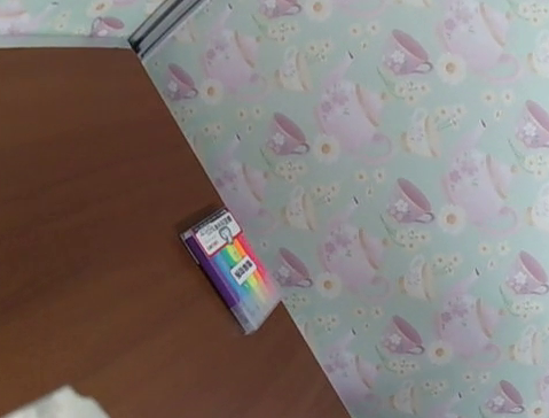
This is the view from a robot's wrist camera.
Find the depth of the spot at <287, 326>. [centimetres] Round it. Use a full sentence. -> In this image, the depth of the spot at <287, 326> is roughly 61 cm.
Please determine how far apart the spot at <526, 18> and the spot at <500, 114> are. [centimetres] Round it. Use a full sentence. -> The segment joining the spot at <526, 18> and the spot at <500, 114> has a length of 13 cm.
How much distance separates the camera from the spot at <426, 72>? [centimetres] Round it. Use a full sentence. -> Measured from the camera, the spot at <426, 72> is 57 cm away.
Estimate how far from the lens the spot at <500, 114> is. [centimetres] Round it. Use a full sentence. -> The estimated depth of the spot at <500, 114> from the camera is 54 cm.
